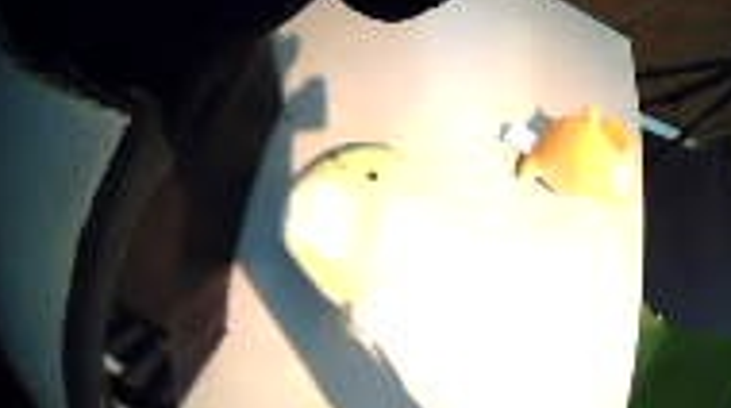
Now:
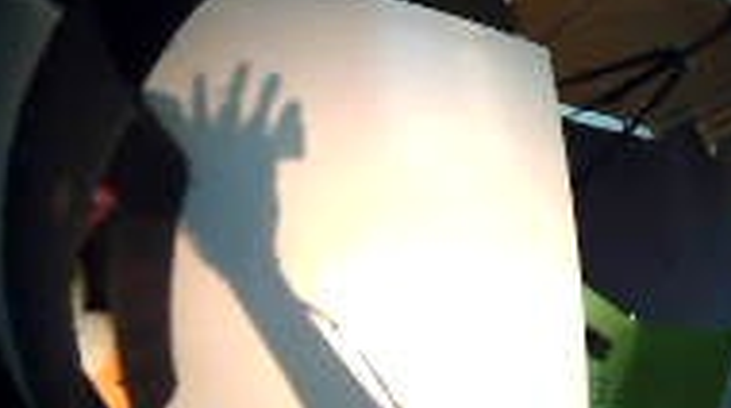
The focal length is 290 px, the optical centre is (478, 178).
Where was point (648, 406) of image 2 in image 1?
[665, 407]
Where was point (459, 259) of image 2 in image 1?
[542, 229]
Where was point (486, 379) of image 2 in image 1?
[550, 351]
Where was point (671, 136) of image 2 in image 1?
[710, 149]
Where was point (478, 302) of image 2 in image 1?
[554, 273]
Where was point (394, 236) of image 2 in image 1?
[486, 198]
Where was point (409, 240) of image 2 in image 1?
[500, 204]
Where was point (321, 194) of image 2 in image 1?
[420, 146]
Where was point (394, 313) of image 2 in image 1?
[478, 274]
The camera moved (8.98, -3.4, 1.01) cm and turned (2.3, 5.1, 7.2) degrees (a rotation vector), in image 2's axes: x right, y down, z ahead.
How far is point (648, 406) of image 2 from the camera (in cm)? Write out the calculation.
Same point in image 1: (665, 407)
Lens distortion: too large to triangulate
Depth ≈ 66.1 cm
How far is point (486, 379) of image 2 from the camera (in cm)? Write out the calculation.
Same point in image 1: (550, 351)
Lens distortion: too large to triangulate
Depth ≈ 36.0 cm
